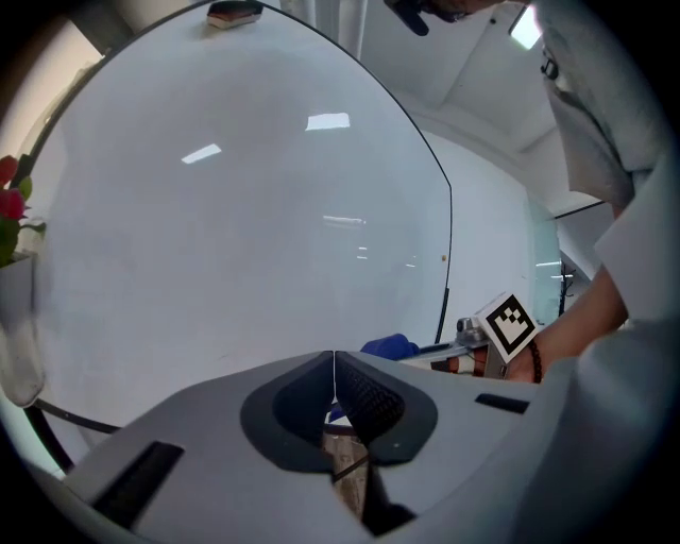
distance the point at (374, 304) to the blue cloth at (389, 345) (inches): 5.1
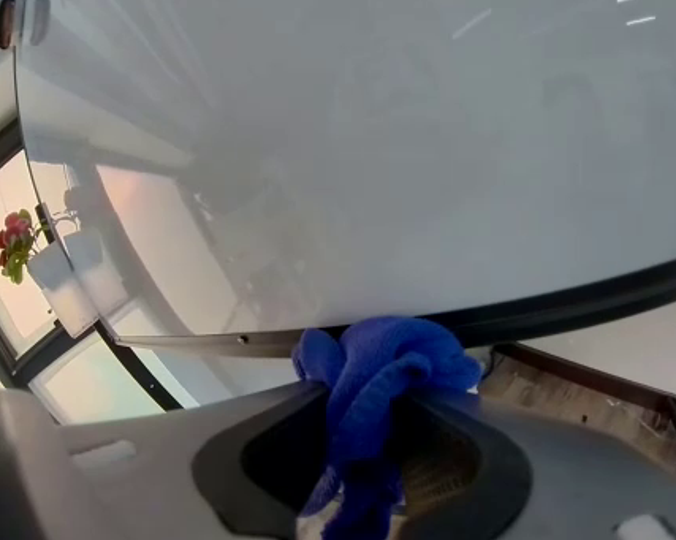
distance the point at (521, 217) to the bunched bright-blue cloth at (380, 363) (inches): 2.8
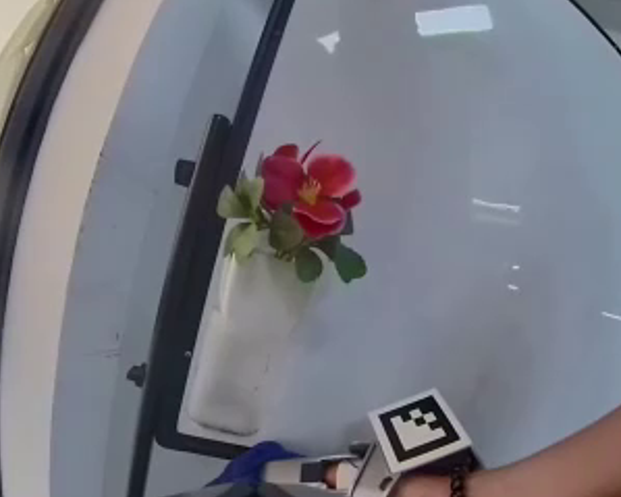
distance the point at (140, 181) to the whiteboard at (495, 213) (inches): 18.2
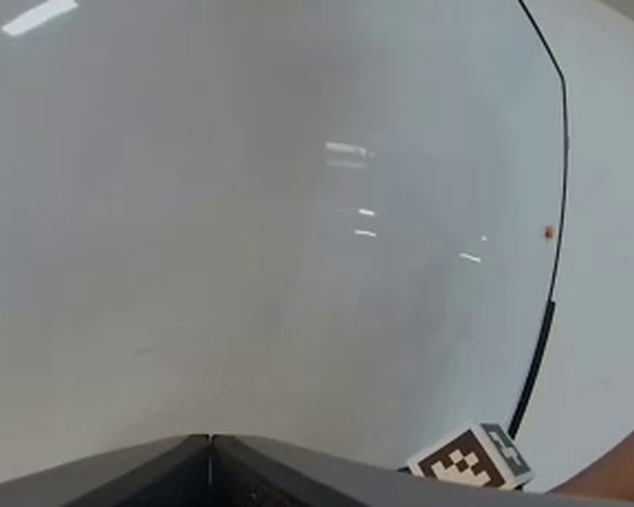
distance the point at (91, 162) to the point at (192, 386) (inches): 6.6
